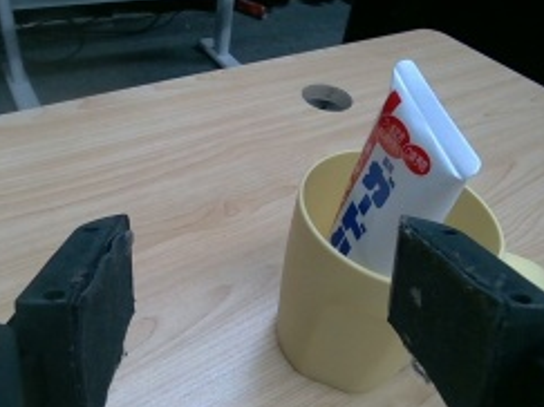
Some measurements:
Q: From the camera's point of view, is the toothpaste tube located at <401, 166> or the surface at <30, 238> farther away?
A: the surface at <30, 238>
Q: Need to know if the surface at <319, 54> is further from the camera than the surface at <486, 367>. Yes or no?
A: yes
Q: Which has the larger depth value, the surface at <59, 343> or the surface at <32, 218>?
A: the surface at <32, 218>
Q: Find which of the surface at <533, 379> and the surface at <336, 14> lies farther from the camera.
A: the surface at <336, 14>
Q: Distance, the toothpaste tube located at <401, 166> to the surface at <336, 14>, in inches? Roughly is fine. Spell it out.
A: ninety-two inches
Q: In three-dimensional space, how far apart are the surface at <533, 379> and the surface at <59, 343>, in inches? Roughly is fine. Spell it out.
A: three inches
